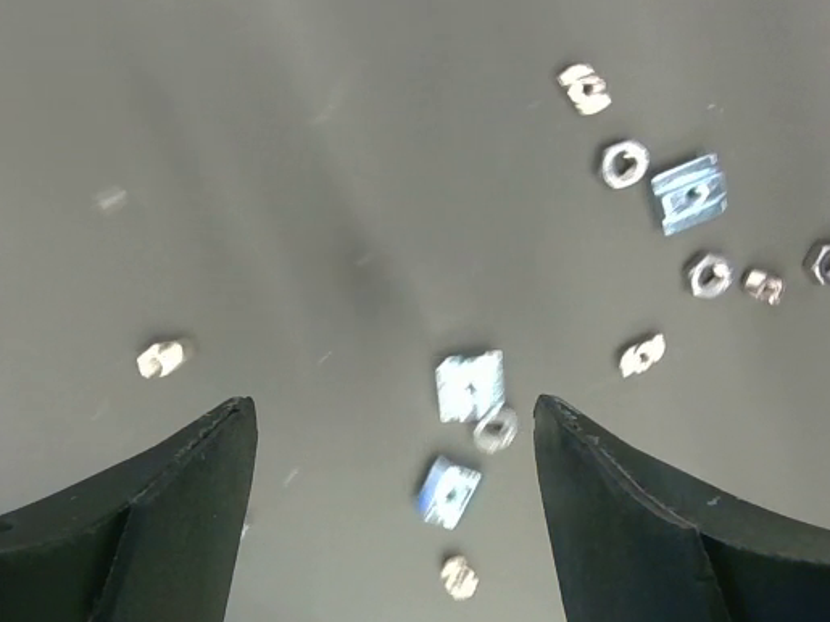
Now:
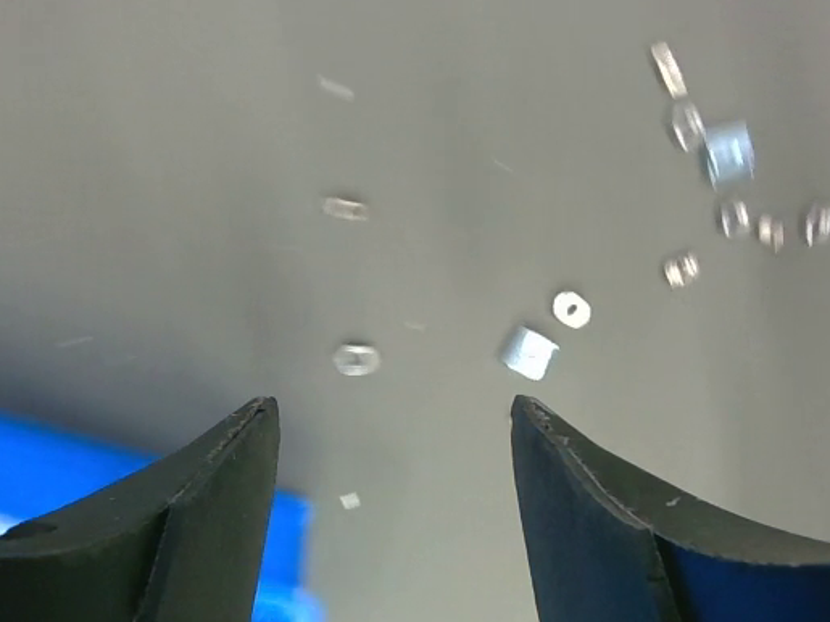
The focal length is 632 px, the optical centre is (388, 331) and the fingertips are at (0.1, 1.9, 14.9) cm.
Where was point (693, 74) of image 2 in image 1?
[630, 103]
